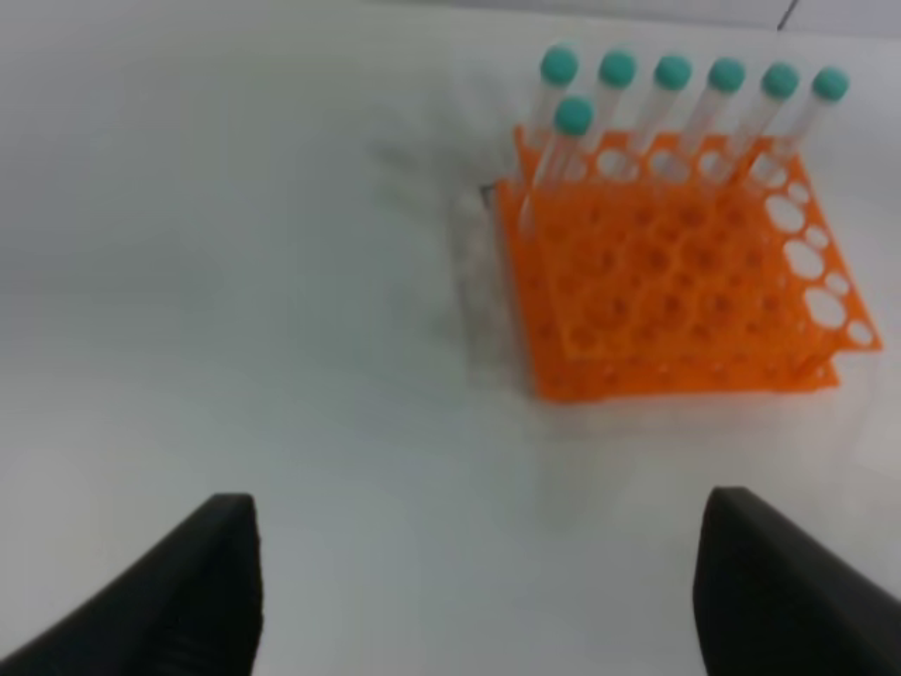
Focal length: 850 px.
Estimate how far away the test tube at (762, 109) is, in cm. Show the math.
Physical size ~ 8.2 cm
Opposite edges: (719, 183), (789, 66)
Size in the image = sqrt((789 - 719)**2 + (183 - 66)**2) = 136 px
Distance from the camera = focal length * physical size / size in the image = 850 * 8.2 / 136 = 51.2 cm
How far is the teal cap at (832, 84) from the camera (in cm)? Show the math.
Physical size ~ 2.3 cm
Opposite edges: (815, 76), (846, 91)
Size in the image = sqrt((846 - 815)**2 + (91 - 76)**2) = 34 px
Distance from the camera = focal length * physical size / size in the image = 850 * 2.3 / 34 = 57.5 cm
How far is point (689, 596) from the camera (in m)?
0.459
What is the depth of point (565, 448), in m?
0.488
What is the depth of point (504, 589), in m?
0.437
